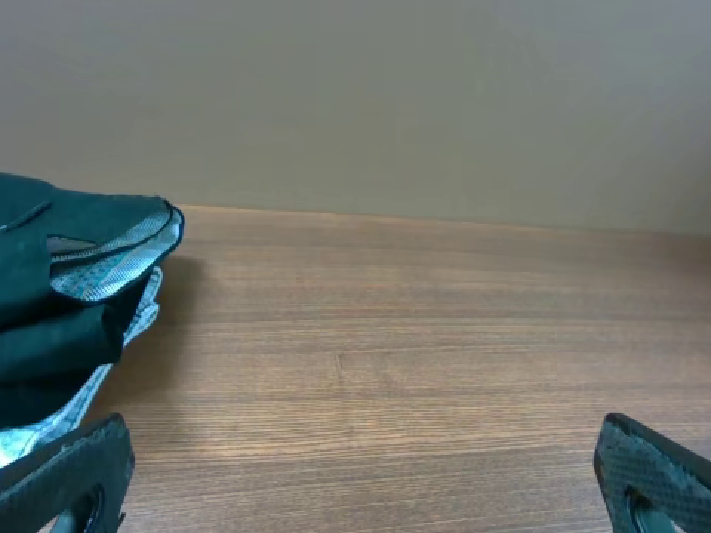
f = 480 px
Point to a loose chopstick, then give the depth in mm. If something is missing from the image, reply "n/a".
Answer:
n/a
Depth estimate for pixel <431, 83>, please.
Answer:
approx. 564 millimetres
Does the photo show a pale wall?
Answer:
yes
